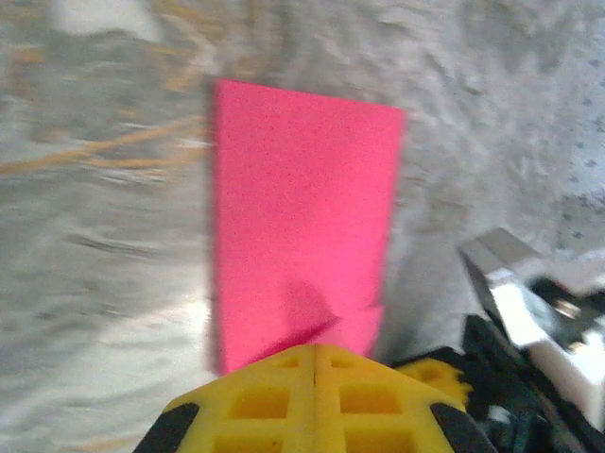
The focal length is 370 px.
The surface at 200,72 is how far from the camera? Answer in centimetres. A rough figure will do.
roughly 10 cm

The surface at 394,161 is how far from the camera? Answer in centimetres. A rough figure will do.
roughly 18 cm

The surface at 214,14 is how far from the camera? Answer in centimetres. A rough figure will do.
roughly 10 cm

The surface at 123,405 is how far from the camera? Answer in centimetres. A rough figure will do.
roughly 10 cm

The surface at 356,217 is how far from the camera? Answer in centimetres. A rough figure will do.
roughly 17 cm

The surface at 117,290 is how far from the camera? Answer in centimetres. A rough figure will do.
roughly 10 cm

